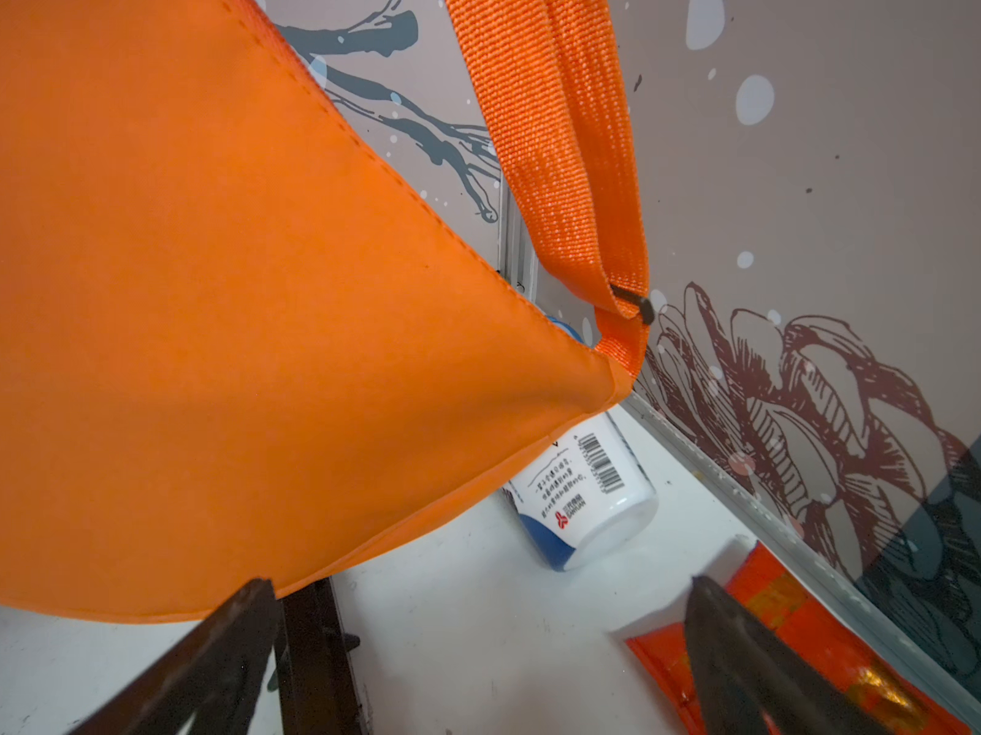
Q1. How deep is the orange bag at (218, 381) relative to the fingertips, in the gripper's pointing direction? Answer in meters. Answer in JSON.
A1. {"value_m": 0.030}

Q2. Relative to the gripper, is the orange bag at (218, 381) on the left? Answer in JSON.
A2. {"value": true}

